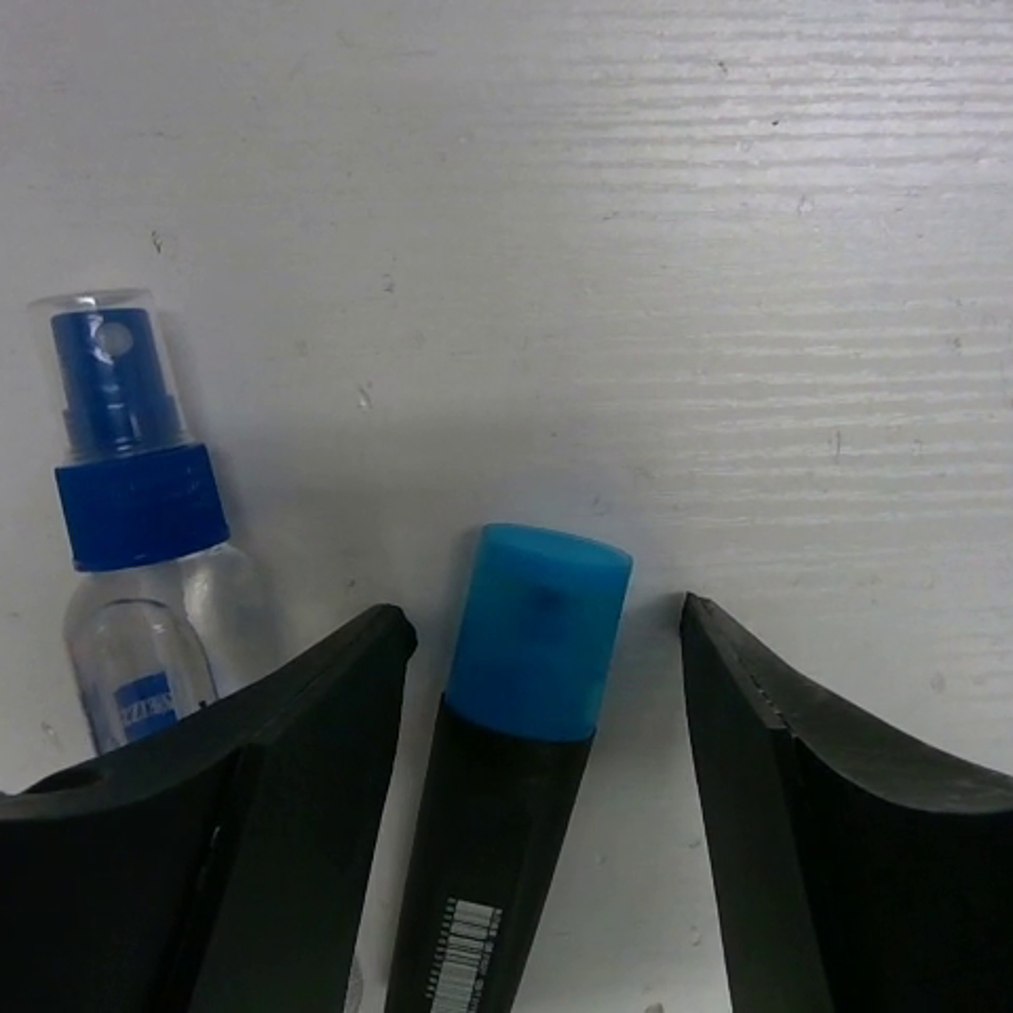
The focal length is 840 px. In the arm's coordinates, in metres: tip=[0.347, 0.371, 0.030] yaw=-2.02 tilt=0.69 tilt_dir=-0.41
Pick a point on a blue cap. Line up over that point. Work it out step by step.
Blue cap: pixel (547, 589)
Where the gripper would land: (542, 619)
Gap right in the picture ≈ 0.003 m
Gap up in the picture ≈ 0.010 m
Picture right, in the arm's axes = (cos(yaw), sin(yaw)) = (cos(-2.02), sin(-2.02)) = (-0.434, -0.901)
Picture up, in the arm's axes = (-sin(yaw), cos(yaw)) = (0.901, -0.434)
Move = gap right · picture right + gap up · picture up = 0.003 · (-0.434, -0.901) + 0.010 · (0.901, -0.434) = (0.008, -0.007) m
Goal = tip + move = (0.347, 0.371) + (0.008, -0.007) = (0.355, 0.364) m
Length of the move = √(0.008² + (-0.007)²) = 0.011 m
Lined up before the move (within 0.02 m)? 0.011 < 0.02, so yes
